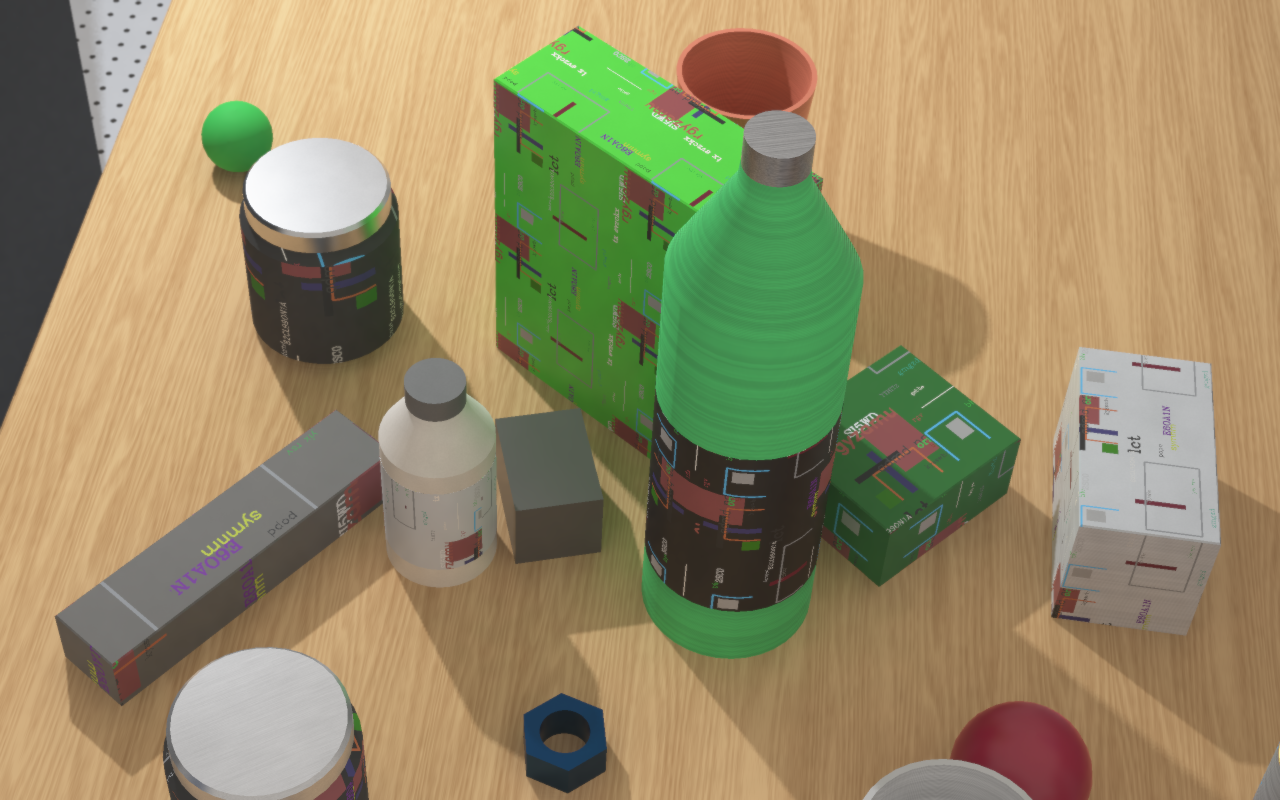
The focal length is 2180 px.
Give me the range from the camera to the box @ (910, 465). Round it. Answer in a sentence.
In camera coordinates, the box @ (910, 465) has a depth of 113 cm.

What is the distance between the camera and the bottle @ (438, 478)? Round it. Answer in a sentence.
The bottle @ (438, 478) appears at a camera distance of 106 cm.

Give the 3D distance separating the point at (493, 473) and the bottle @ (438, 478). Round it. Answer in a sentence.
Measured point to point, the point at (493, 473) and the bottle @ (438, 478) are 4 cm apart.

Tell me the distance from the camera to the ball @ (236, 135). Round it. Answer in a sentence.
The camera's distance to the ball @ (236, 135) comes out to 130 cm.

So how far away from us is the point at (622, 192) in this picture? Round it. Answer in a sentence.
From the viewpoint of this photo, the point at (622, 192) is 107 cm away.

Could you check which is nearer to the camera, the point at (54, 336) or the point at (202, 756)? Answer in a sentence.
Of the point at (54, 336) and the point at (202, 756), the shallower in depth is the point at (202, 756).

